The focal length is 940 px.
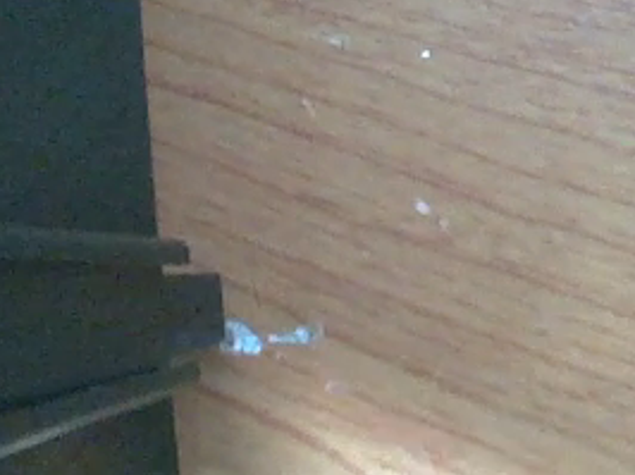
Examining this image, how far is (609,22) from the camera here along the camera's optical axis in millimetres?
124

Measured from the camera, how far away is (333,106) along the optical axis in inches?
5.20

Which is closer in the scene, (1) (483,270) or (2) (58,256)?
(2) (58,256)

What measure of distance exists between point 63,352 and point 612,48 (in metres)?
0.08

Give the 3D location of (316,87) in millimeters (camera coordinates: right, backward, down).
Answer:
(0, -133, -21)

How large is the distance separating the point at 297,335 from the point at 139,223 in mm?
27

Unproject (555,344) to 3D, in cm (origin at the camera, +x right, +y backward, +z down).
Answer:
(3.1, -12.4, 1.4)

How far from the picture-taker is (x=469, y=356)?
0.13 m

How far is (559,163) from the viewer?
0.410 feet

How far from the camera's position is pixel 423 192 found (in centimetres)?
12.9

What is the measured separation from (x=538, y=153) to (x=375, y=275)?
27mm

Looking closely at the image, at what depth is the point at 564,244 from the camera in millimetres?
124

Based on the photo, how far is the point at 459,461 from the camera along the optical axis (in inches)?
4.98

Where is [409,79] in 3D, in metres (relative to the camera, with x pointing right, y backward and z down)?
(0.012, -0.130, -0.022)

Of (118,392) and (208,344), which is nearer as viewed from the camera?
(118,392)

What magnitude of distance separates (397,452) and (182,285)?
37 mm

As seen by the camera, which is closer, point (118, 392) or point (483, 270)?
point (118, 392)

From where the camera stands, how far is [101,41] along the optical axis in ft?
0.40

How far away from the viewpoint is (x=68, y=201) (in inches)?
4.07
